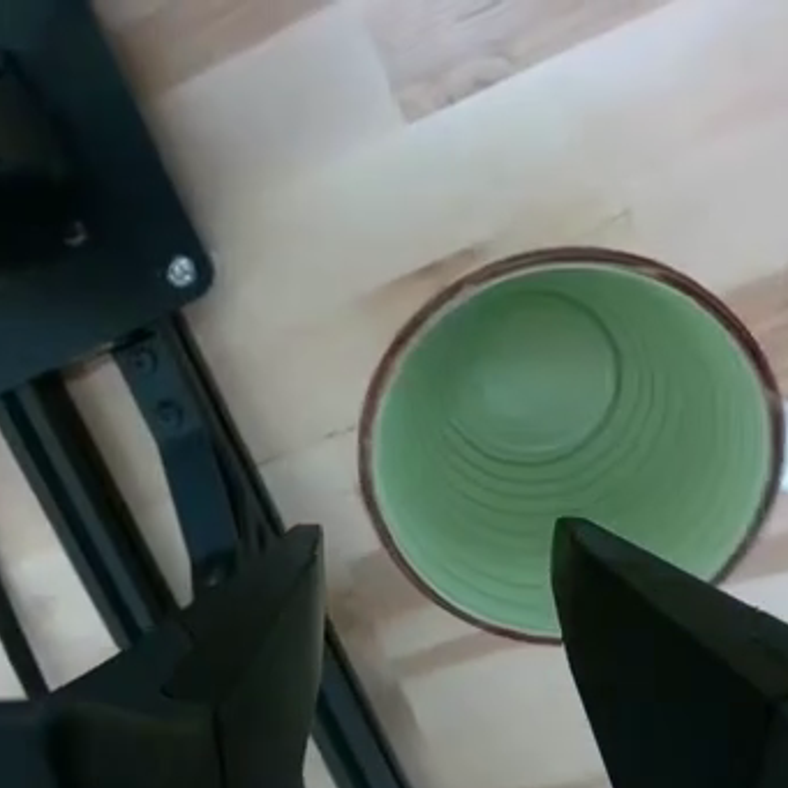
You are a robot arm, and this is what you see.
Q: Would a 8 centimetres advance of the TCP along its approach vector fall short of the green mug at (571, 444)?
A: Yep.
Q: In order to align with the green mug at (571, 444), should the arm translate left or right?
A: Right.
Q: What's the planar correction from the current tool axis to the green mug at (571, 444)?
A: Right 6.0 centimetres, then down 3.9 centimetres.
